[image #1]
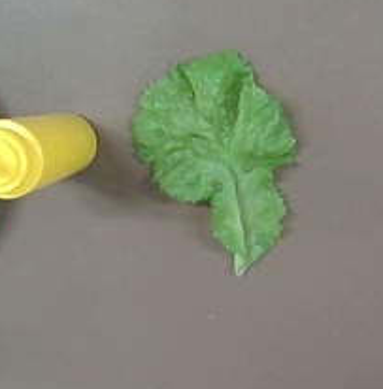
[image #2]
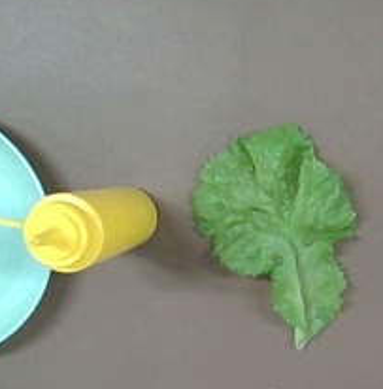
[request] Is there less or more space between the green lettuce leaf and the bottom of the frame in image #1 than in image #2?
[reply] more
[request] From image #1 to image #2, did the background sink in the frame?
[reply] yes
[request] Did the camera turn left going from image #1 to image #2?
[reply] yes
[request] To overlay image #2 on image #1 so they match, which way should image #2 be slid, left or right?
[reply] left
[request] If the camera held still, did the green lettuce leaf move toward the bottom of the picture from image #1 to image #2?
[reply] yes
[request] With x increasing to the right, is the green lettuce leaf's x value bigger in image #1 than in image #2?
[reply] no
